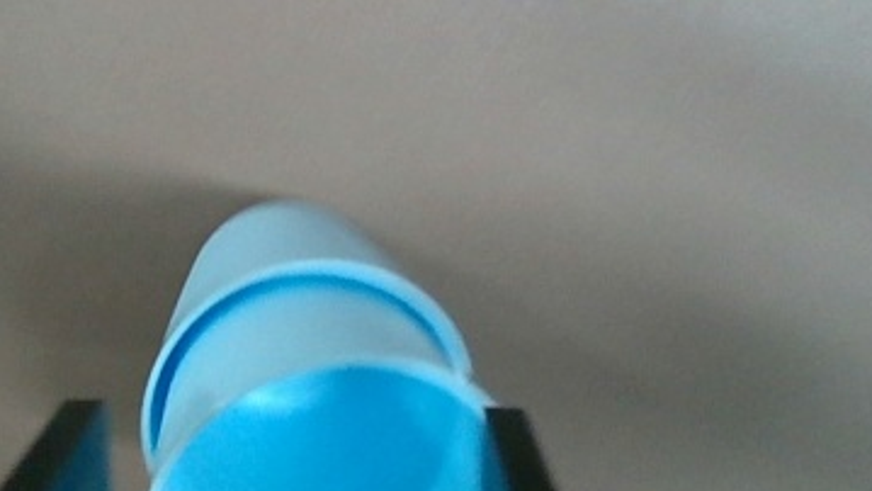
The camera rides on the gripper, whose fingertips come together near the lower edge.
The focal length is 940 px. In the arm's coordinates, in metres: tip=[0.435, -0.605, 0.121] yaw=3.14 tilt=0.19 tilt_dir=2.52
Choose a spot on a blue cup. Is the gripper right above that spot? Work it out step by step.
Blue cup: at (314, 407)
Going straight down, the gripper lands at: (253, 250)
Offset right in the image ≈ 0.012 m
Offset up in the image ≈ -0.026 m
Image right, in the arm's axes = (cos(yaw), sin(yaw)) = (cos(3.14), sin(3.14)) = (-1.000, 0.002)
Image up, in the arm's axes = (-sin(yaw), cos(yaw)) = (-0.002, -1.000)
Move = offset right × image right + offset up × image up = 0.012 × (-1.000, 0.002) + (-0.026) × (-0.002, -1.000) = (-0.012, 0.026) m
Goal = tip + move = (0.435, -0.605) + (-0.012, 0.026) = (0.423, -0.579) m
Distance to move = √((-0.012)² + 0.026²) = 0.029 m
Lined up (within 0.02 m)? 0.029 ≥ 0.02, so no
